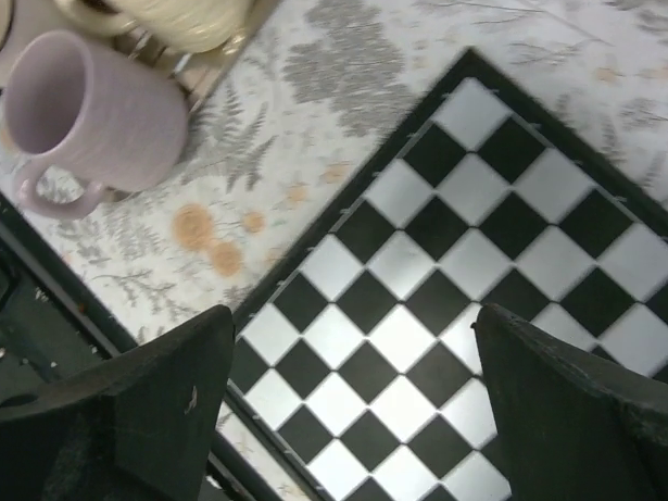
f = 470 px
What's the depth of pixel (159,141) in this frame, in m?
0.362 meters.
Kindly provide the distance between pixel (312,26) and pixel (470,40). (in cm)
12.2 centimeters.
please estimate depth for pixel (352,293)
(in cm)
33.9 centimeters.
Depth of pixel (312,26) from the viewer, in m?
0.367 meters.
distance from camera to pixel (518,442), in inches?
4.3 inches.
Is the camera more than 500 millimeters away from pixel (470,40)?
Nope.
